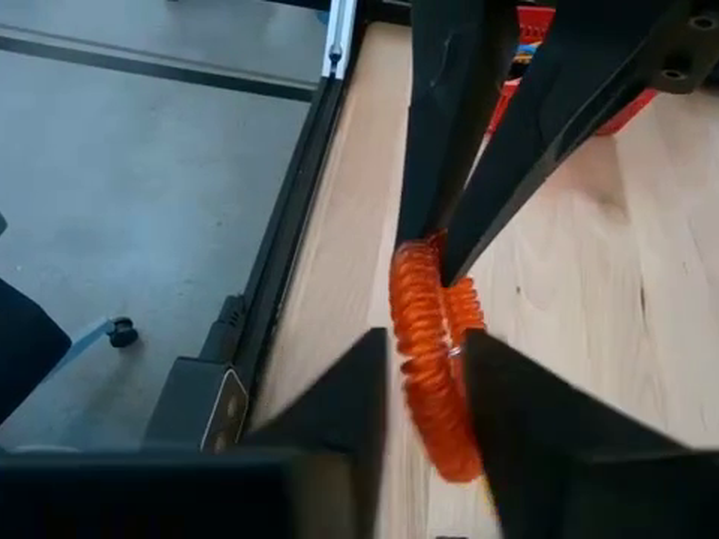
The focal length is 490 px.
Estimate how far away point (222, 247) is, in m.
1.306
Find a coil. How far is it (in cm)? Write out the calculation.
Position in the image: (433, 352)
Edges: (424, 239), (465, 483)
Size in the image = √((465 − 424)² + (483 − 239)²) = 247 px
True size ≈ 5.1 cm
Distance = focal length × true size / size in the image = 490 × 5.1 / 247 = 10.1 cm
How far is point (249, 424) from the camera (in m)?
0.262
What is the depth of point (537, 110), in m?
0.095
